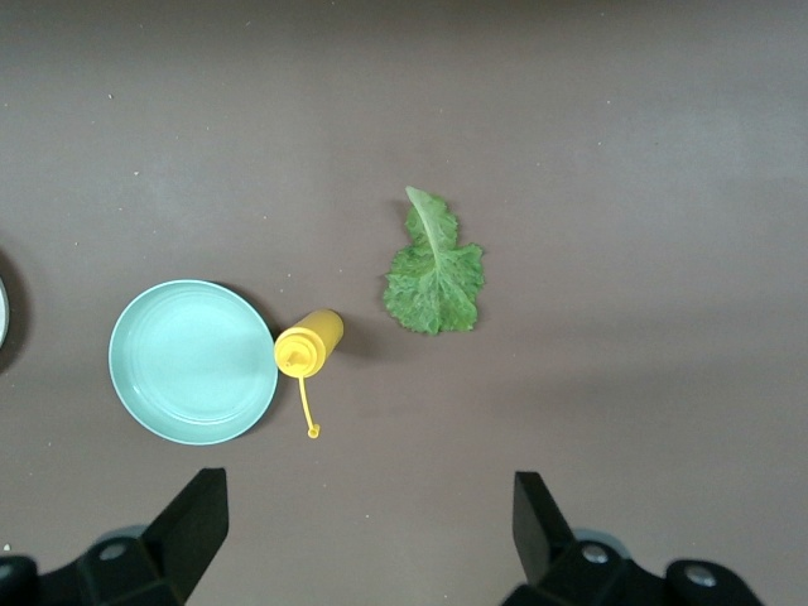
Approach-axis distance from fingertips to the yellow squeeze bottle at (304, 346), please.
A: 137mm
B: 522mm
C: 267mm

C

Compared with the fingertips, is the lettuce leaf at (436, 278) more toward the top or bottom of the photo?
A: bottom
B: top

B

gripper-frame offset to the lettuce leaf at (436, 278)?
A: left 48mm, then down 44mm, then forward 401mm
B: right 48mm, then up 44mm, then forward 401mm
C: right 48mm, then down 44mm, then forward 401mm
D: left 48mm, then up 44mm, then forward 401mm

B

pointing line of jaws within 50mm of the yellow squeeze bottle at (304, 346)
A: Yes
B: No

B

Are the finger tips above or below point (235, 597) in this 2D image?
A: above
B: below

A

